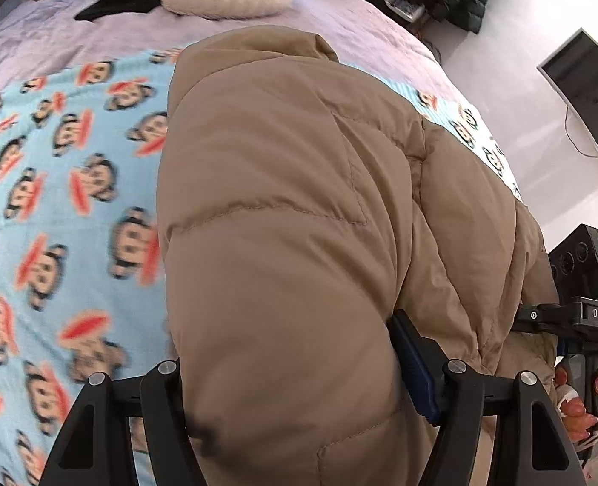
### How much more remote from the camera is the point at 147,121 than the point at 454,374?
Along the depth axis, the point at 147,121 lies beyond the point at 454,374 by 9.4 inches.

### How far is the point at 242,42 from where the picture was taken?
From the lens, the point at 242,42 is about 5.1 inches away.

### What's the depth to the point at 387,371?
In camera coordinates, the point at 387,371 has a depth of 3.6 inches.

### need distance the point at 242,42 to the point at 124,56
The 3D distance between the point at 242,42 and the point at 124,56 comes to 17.0 inches.

### Does the point at 124,56 appear closer to the camera than the point at 319,356 in this picture? (yes/no)
No.

### Estimate depth: the point at 331,163.
The distance from the camera to the point at 331,163 is 4.5 inches.

### How far apart, point to point, are the point at 147,121 and the point at 454,374?
The point at 147,121 and the point at 454,374 are 16.5 inches apart.

